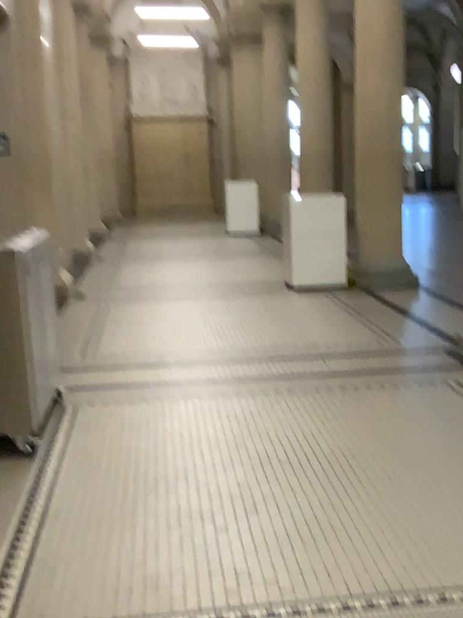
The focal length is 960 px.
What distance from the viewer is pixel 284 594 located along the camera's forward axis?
3034mm

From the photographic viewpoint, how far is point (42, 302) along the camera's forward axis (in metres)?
4.74

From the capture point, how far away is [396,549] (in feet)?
11.0

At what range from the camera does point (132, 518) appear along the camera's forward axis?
3.77m

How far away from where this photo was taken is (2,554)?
11.4ft

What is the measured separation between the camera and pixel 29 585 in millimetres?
3206

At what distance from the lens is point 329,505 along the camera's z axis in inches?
150

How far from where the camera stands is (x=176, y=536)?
11.7 ft

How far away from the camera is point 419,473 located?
13.6 ft
